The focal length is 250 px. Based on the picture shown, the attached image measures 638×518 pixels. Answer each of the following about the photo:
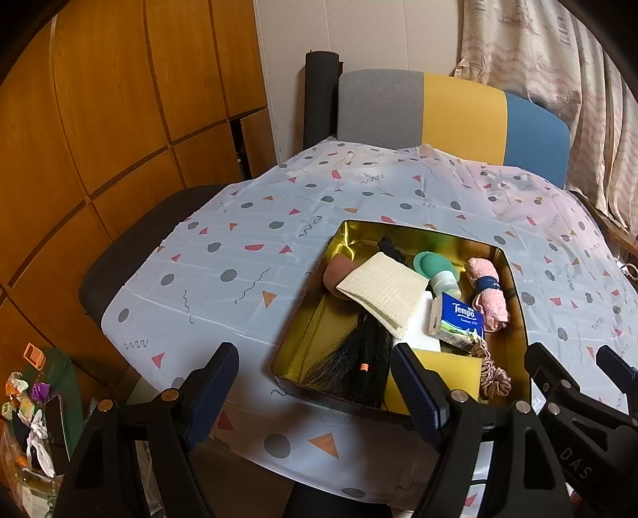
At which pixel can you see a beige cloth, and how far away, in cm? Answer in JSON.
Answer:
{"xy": [385, 291], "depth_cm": 26.7}

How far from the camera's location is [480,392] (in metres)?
0.210

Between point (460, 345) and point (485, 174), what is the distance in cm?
79.2

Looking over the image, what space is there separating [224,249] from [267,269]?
0.120 metres

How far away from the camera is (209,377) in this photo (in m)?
0.081

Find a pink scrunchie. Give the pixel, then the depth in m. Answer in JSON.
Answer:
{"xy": [495, 375], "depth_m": 0.208}

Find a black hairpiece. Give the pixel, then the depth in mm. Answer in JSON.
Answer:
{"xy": [355, 358], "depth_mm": 219}

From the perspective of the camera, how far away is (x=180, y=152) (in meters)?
0.770

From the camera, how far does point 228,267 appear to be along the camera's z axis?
41.4 centimetres

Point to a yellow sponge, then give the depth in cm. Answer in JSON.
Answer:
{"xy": [465, 366], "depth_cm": 19.9}

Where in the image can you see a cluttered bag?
(28,430)

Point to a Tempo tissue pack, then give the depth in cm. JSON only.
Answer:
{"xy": [458, 318], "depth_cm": 24.1}

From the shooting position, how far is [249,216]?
52.8 cm

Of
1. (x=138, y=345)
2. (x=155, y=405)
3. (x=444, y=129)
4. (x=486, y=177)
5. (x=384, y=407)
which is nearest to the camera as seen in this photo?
(x=155, y=405)

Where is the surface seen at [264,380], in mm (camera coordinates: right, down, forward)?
(-57, 120, 265)

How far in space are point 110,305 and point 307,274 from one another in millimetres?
419

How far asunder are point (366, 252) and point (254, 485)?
0.799m

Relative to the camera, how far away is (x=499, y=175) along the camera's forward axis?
651mm

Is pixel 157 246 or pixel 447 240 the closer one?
pixel 447 240

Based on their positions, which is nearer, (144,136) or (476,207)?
(476,207)

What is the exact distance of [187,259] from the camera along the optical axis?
17.57 inches

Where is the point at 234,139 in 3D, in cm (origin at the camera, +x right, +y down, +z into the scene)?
(-40.4, -71.4, 106.7)

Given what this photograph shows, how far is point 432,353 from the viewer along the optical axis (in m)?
0.214
